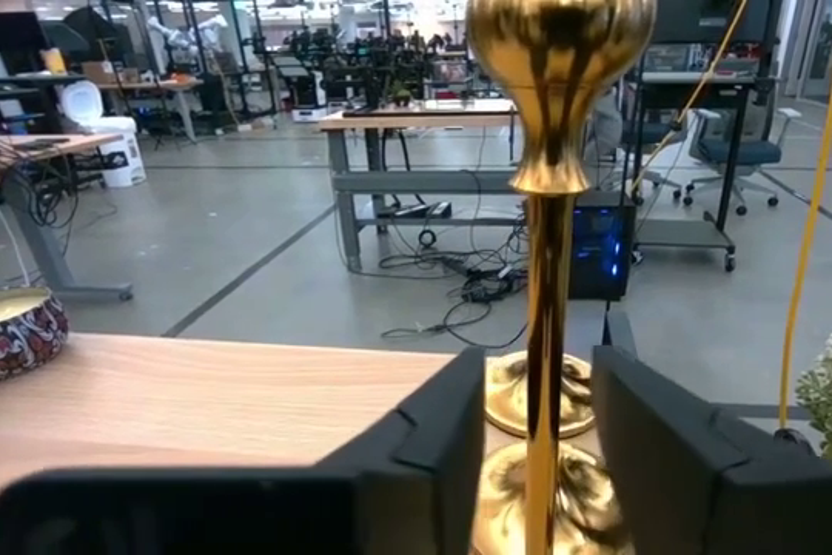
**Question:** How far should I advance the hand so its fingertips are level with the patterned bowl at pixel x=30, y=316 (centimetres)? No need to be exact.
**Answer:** Approx. 16 cm.

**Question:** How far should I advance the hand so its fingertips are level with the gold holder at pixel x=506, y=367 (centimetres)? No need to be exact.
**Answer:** Approx. 14 cm.

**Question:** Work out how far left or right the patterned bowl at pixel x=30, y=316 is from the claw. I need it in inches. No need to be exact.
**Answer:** Approximately 11 in left.

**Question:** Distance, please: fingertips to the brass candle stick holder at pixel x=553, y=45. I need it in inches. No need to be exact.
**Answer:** Around 3 in to the brass candle stick holder at pixel x=553, y=45.

